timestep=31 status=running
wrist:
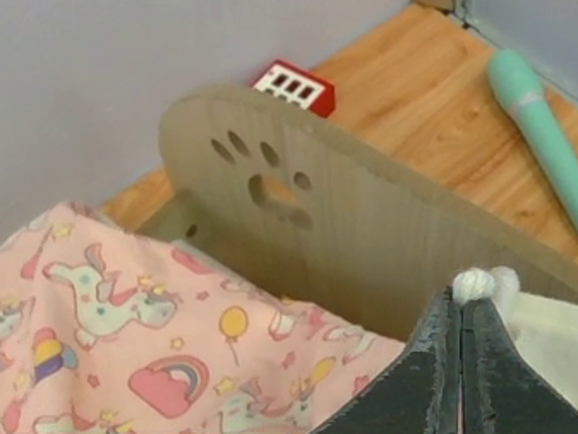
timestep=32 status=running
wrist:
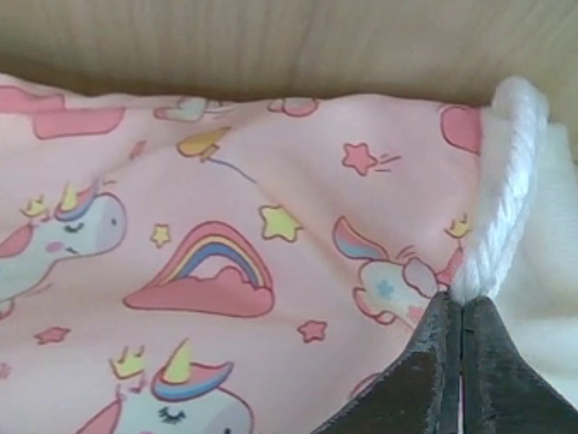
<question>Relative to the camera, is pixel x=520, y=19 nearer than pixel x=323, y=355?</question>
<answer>Yep</answer>
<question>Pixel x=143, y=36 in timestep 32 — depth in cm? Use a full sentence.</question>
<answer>In camera coordinates, pixel x=143, y=36 in timestep 32 has a depth of 20.9 cm.</answer>
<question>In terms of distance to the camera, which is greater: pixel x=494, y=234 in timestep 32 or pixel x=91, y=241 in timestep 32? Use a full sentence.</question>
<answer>Comparing pixel x=494, y=234 in timestep 32 with pixel x=91, y=241 in timestep 32, the object at greater depth is pixel x=91, y=241 in timestep 32.</answer>
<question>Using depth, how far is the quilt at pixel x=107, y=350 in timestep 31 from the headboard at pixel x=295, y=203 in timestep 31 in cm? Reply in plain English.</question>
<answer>Straight-line distance, the quilt at pixel x=107, y=350 in timestep 31 to the headboard at pixel x=295, y=203 in timestep 31: 12.5 cm.</answer>
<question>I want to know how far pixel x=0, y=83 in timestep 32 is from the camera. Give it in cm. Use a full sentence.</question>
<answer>From where the picture was taken, pixel x=0, y=83 in timestep 32 is about 24.3 cm away.</answer>
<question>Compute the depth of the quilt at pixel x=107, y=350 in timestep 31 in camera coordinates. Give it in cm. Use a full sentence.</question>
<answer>The distance from the camera to the quilt at pixel x=107, y=350 in timestep 31 is 41.9 cm.</answer>
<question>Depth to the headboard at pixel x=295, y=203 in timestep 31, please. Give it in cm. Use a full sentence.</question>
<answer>The z-distance from the camera to the headboard at pixel x=295, y=203 in timestep 31 is 43.4 cm.</answer>
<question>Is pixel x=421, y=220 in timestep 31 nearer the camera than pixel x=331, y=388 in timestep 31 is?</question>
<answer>Yep</answer>
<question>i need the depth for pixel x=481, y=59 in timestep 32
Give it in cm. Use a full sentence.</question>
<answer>Pixel x=481, y=59 in timestep 32 lies at roughly 15.7 cm from the camera.</answer>
